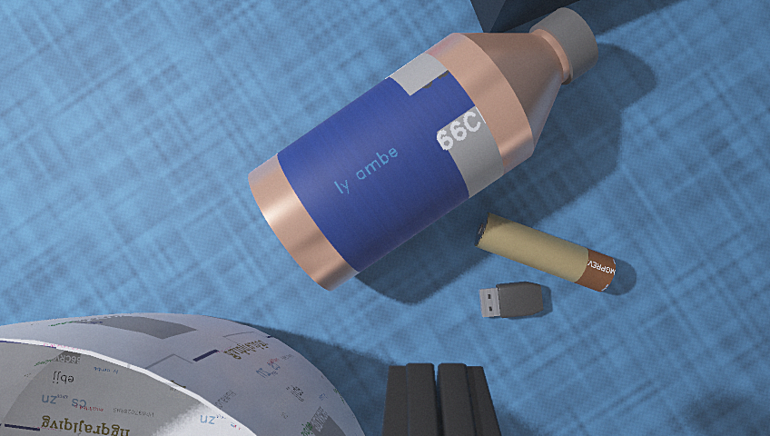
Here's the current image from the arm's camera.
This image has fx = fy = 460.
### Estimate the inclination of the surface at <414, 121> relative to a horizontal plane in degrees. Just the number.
11

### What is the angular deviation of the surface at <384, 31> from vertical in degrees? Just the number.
90

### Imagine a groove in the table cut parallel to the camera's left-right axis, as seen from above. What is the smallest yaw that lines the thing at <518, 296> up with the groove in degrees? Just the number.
6

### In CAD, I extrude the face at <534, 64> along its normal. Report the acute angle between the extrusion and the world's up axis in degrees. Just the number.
33

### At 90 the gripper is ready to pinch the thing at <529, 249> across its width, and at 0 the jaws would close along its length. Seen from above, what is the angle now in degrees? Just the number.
20

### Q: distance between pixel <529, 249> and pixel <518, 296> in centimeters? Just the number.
3

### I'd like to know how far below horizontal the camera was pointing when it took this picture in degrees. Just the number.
88

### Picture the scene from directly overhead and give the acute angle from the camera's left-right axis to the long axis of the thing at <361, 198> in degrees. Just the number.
34

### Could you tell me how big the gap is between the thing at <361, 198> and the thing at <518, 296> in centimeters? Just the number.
5

